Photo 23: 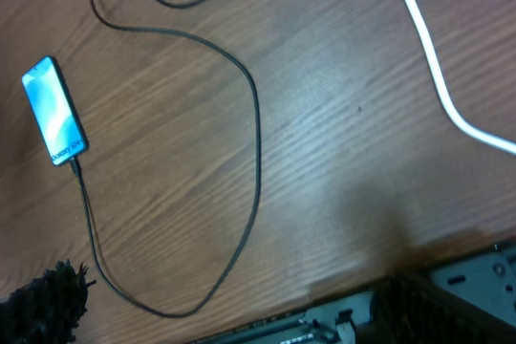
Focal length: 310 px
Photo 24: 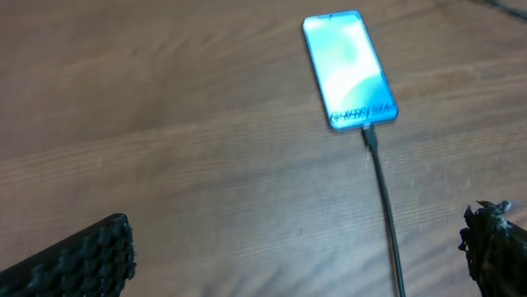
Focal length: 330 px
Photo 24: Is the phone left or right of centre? right
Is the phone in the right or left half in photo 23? left
